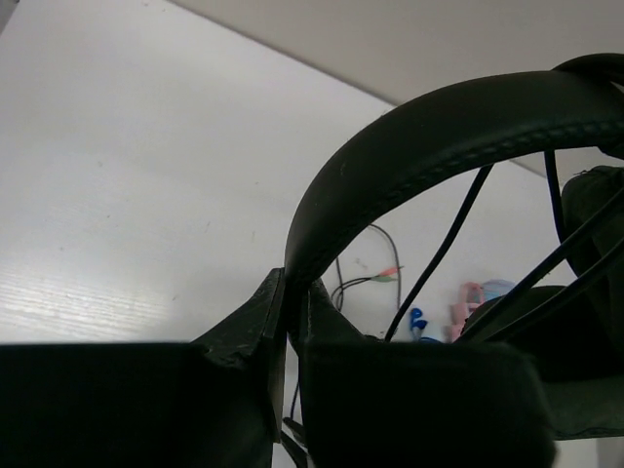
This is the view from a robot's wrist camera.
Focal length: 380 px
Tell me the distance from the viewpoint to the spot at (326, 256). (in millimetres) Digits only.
107
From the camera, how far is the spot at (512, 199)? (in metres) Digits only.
0.778
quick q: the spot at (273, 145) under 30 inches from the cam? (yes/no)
yes
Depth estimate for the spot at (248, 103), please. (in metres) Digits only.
0.584
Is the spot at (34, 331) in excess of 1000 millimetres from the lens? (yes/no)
no
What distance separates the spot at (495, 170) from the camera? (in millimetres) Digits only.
778
